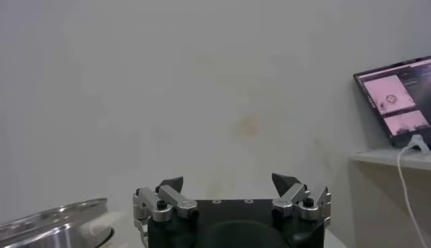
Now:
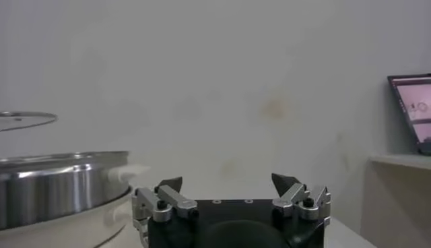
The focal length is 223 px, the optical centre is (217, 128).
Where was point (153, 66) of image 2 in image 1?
[131, 107]
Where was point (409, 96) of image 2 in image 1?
[377, 90]
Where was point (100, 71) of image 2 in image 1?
[85, 121]
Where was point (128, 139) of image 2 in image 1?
[121, 178]
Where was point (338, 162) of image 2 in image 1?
[320, 166]
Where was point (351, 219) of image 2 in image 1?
[343, 218]
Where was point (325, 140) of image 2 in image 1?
[303, 147]
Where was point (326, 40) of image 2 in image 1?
[287, 51]
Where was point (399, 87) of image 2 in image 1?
[365, 84]
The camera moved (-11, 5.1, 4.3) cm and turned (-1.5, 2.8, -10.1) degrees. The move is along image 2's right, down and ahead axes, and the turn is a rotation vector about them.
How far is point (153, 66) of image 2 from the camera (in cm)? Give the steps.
Same point in image 1: (131, 107)
Lens distortion: small
With the camera's turn undone = (131, 107) rotated by (1.5, -2.8, 10.1) degrees = (124, 85)
Disparity in x = 124 - 153 = -29 px
Pixels from centre = 124 - 217 = -93 px
Depth = (focal length · move right - pixels from centre · move ahead) / disparity = (223 · (-11) - (-93) · 4.3) / (-29) = (-2453 - (-399.9)) / (-29) = -2053.1 / (-29) = 70.8 cm
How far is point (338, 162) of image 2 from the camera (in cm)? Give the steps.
Same point in image 1: (320, 166)
Lens distortion: small
With the camera's turn undone = (320, 166) rotated by (1.5, -2.8, 10.1) degrees = (299, 175)
Disparity in x = 299 - 338 = -39 px
Pixels from centre = 299 - 217 = 82 px
Depth = (focal length · move right - pixels from centre · move ahead) / disparity = (223 · (-11) - 82 · 4.3) / (-39) = (-2453 - 352.6) / (-39) = -2805.6 / (-39) = 71.9 cm
